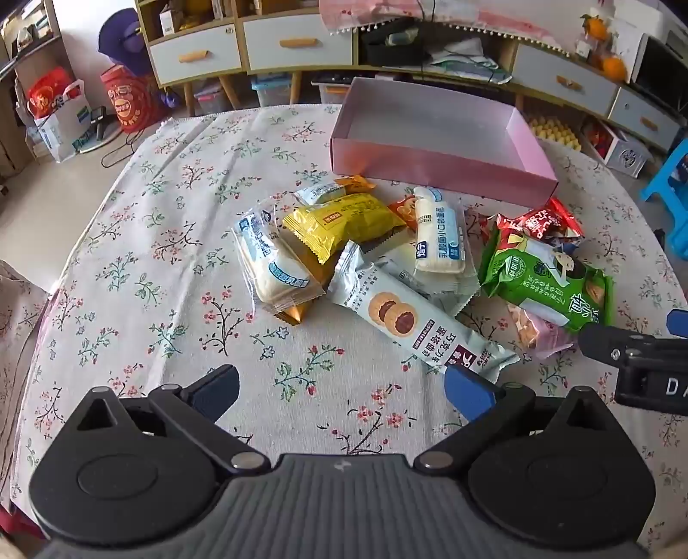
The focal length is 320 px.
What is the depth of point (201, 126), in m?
0.41
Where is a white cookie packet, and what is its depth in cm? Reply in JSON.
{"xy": [278, 282], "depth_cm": 22.4}
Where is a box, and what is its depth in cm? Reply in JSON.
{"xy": [395, 130], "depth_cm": 38.3}
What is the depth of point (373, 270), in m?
0.22
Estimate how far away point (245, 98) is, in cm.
106.1
